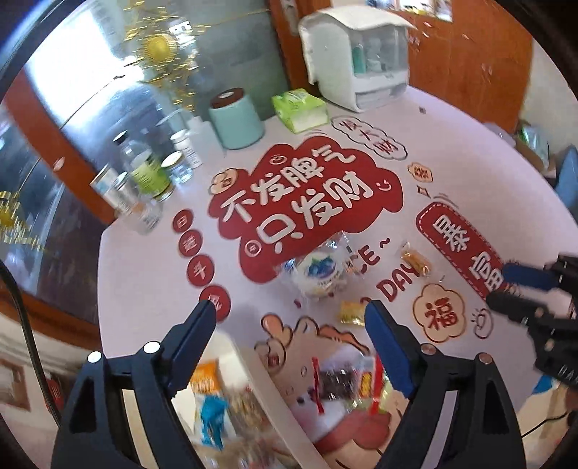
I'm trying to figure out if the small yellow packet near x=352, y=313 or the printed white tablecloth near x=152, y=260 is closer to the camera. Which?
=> The small yellow packet.
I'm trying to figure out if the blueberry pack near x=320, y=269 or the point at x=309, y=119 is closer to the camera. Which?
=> The blueberry pack near x=320, y=269.
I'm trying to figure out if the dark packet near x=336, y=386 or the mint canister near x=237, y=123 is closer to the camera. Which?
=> The dark packet.
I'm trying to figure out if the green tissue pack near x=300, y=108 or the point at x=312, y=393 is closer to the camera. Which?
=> The point at x=312, y=393.
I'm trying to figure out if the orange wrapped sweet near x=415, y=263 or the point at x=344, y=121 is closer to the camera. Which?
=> The orange wrapped sweet near x=415, y=263.
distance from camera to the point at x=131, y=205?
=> 0.397 metres.
